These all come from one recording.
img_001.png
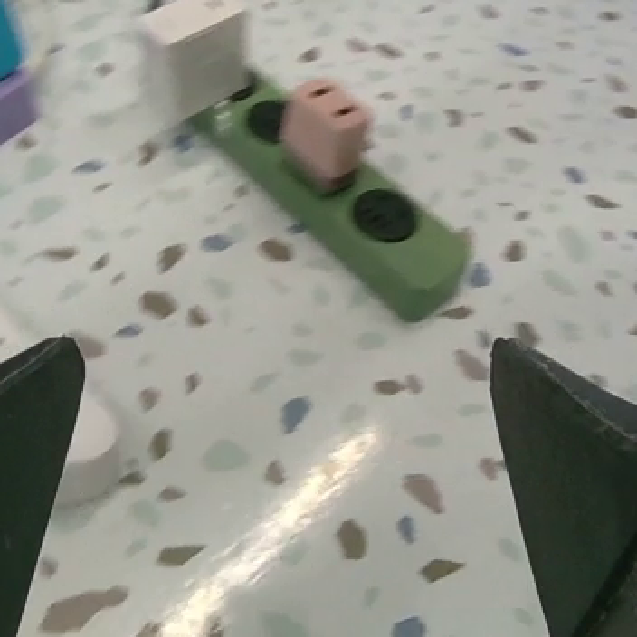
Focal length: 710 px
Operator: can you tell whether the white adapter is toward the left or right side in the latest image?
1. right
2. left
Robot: 2. left
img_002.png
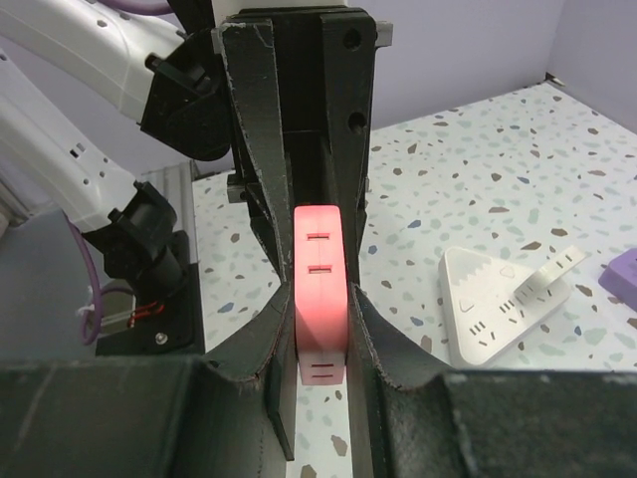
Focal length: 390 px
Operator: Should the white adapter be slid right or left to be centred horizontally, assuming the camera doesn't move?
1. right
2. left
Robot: 2. left
